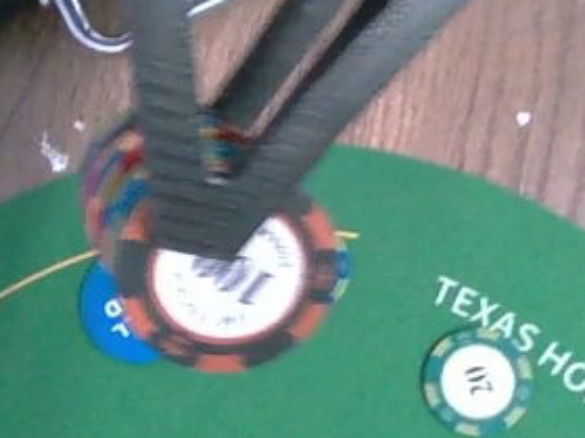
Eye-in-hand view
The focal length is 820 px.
**What's the teal poker chip at (475, 376)'s width?
1: 41 mm
2: 19 mm
3: 86 mm
4: 9 mm**
1: 41 mm

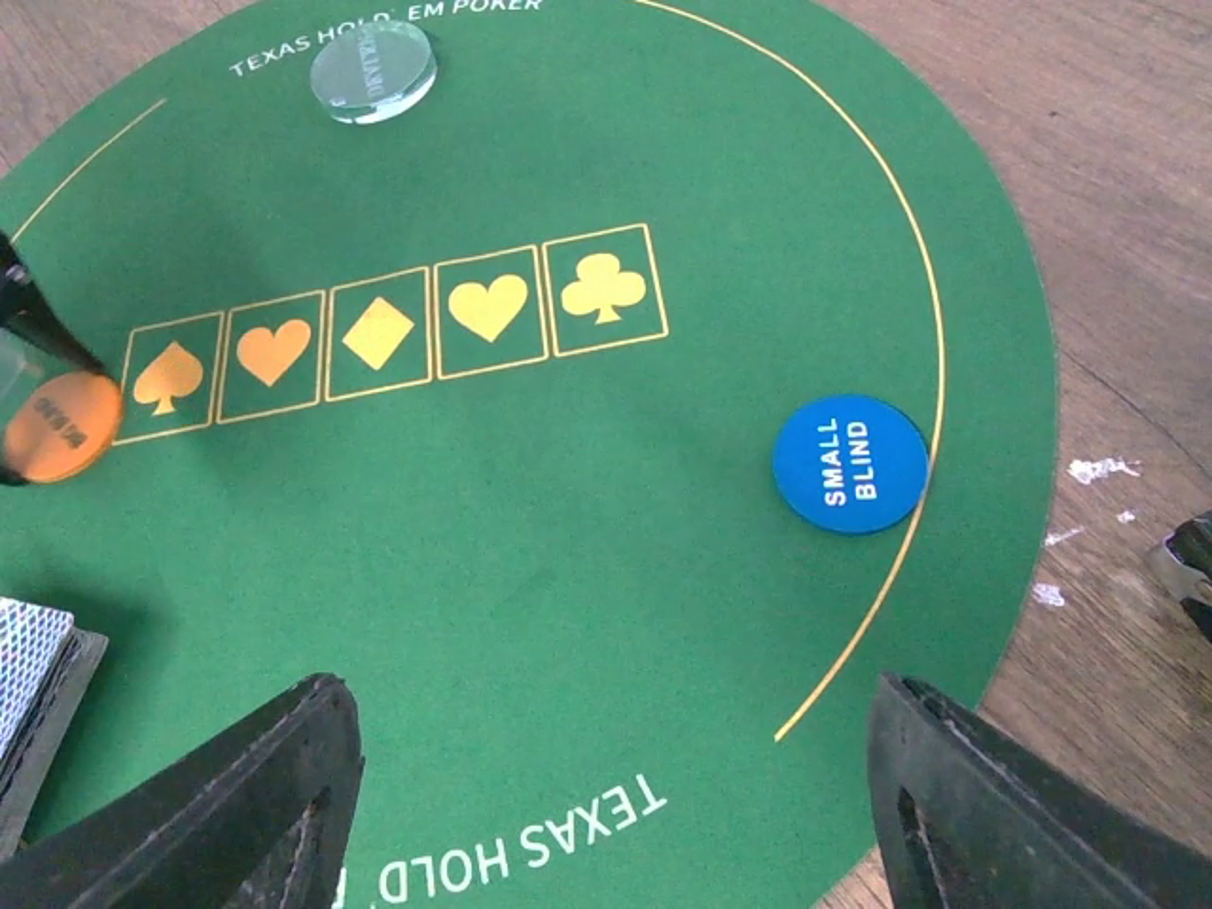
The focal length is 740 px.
**What's the blue disc at (853, 459)'s width?
1: 48 mm
2: 33 mm
3: 69 mm
4: 23 mm**
1: 48 mm

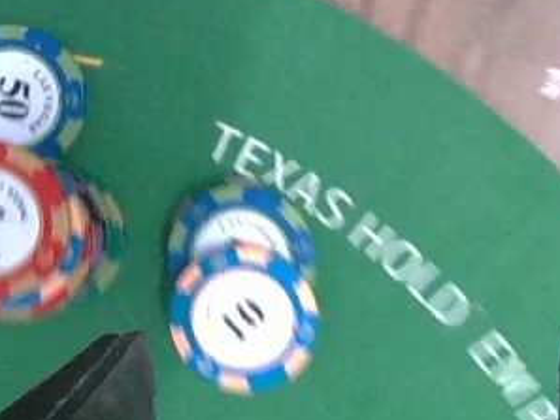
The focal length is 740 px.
**What's the blue-and-white chip at (242, 307)'s width?
1: 79 mm
2: 40 mm
3: 158 mm**
2: 40 mm

